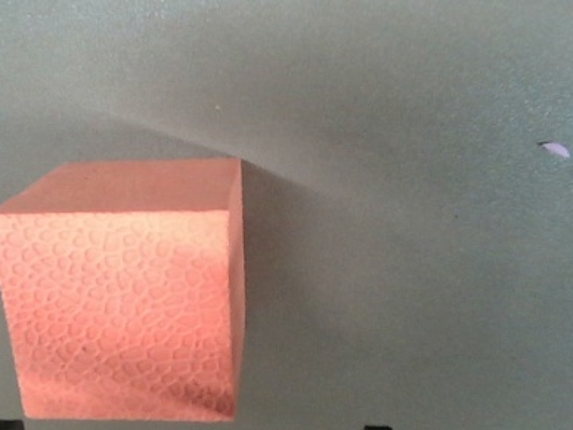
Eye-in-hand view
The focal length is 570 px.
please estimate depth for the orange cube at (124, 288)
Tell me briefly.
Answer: About 13.9 centimeters.
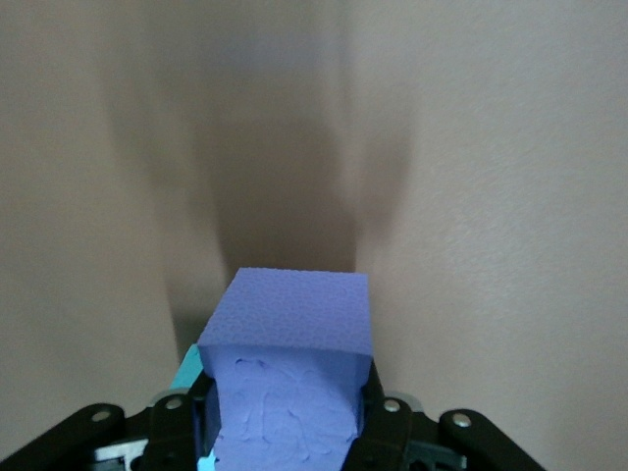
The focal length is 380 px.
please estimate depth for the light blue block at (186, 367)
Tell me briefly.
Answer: About 16.2 centimeters.
